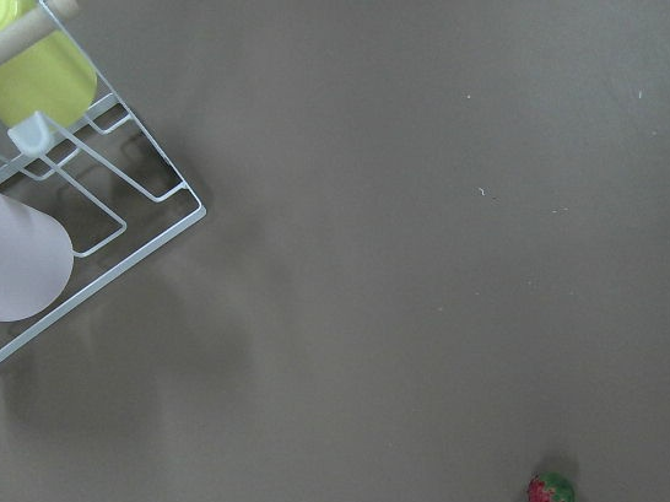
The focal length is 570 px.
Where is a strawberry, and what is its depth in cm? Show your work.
Position in the image: (550, 491)
Edges: (529, 497), (573, 497)
Apparent size = 573 - 529 = 44 px
True size ≈ 2.9 cm
Depth = focal length × true size / apparent size = 570 × 2.9 / 44 = 37.6 cm
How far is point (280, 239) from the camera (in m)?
0.458
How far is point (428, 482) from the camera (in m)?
0.416
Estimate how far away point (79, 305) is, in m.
0.447
